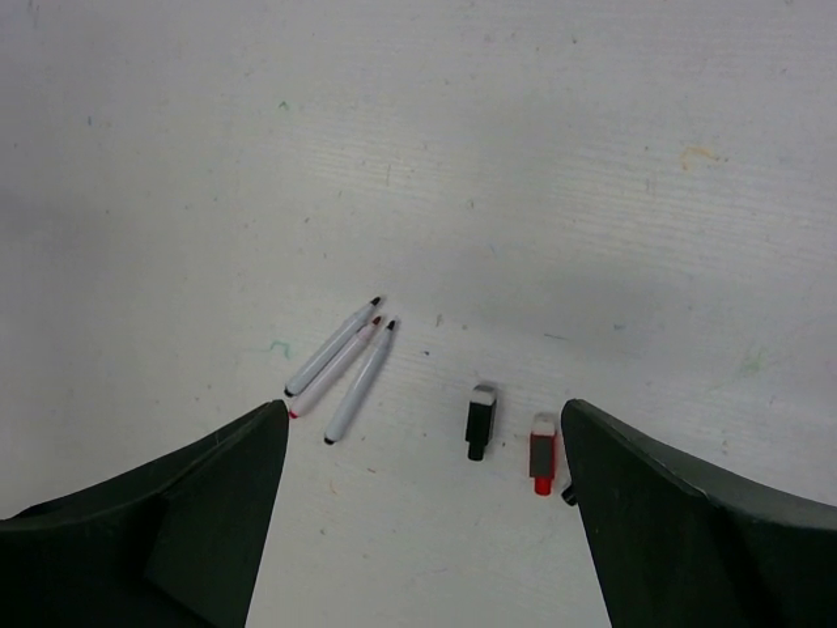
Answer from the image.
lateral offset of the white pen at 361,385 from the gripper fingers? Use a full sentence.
Compared with the fingertips, the white pen at 361,385 sits off to the side by 0.038 m left.

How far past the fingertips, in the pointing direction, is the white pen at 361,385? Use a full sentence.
To be level with the white pen at 361,385, the gripper must still advance 0.084 m.

